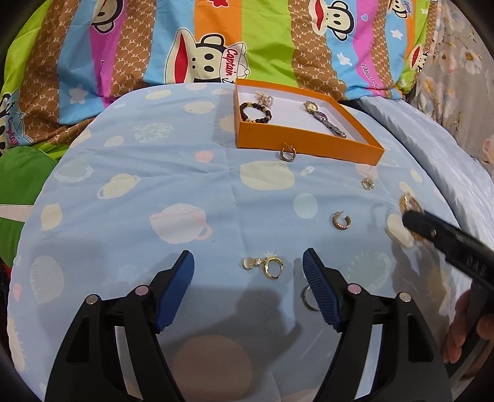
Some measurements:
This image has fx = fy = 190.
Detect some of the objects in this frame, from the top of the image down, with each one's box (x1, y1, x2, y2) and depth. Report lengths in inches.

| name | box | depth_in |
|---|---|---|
| orange box | [234, 79, 384, 165] | 10.5 |
| gold ring | [361, 177, 375, 191] | 7.9 |
| gold hoop earring | [242, 256, 283, 280] | 4.9 |

